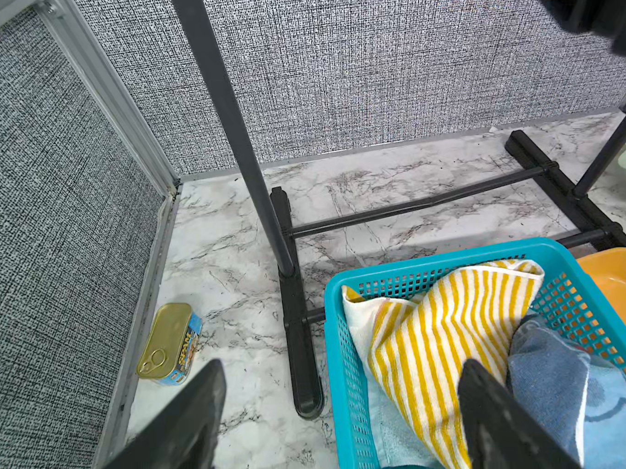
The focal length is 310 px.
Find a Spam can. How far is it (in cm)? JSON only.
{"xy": [165, 360], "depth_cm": 41.4}
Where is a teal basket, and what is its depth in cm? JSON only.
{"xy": [572, 305], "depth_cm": 41.2}
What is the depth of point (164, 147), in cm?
69.0
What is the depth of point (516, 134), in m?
0.671
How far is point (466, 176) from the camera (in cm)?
65.3
